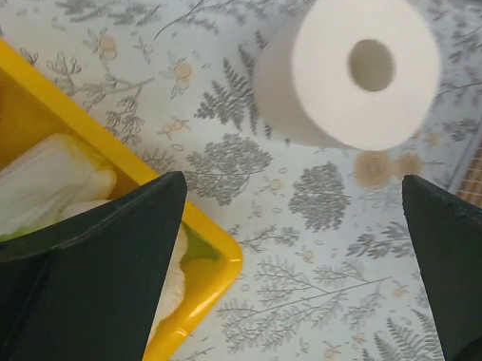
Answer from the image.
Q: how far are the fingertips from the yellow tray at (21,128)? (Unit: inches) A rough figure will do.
9

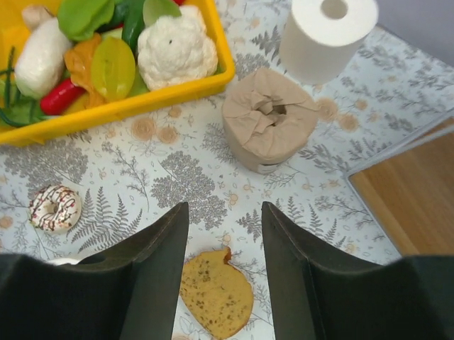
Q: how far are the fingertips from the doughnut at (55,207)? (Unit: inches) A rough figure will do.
14

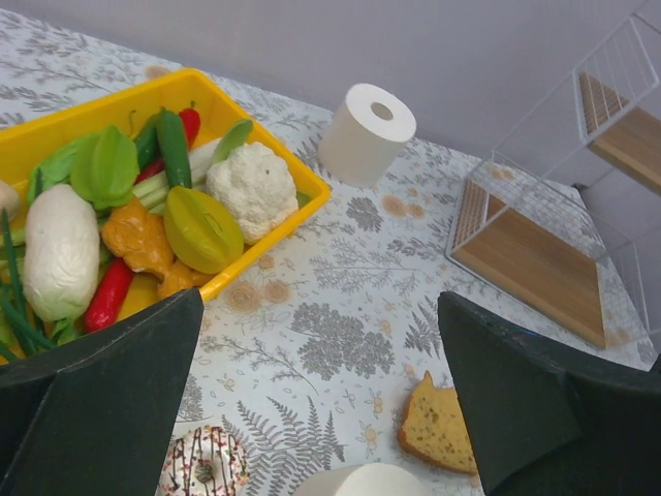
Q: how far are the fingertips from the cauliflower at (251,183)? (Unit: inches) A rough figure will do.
12

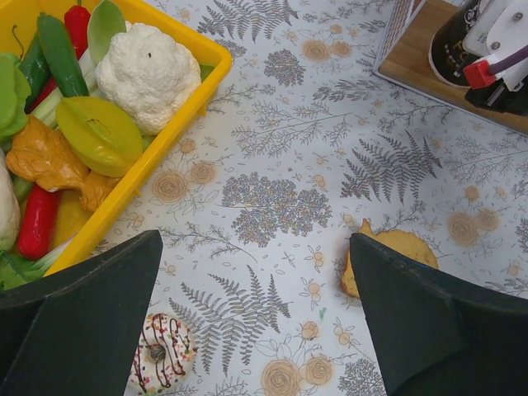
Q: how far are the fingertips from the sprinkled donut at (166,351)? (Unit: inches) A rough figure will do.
8

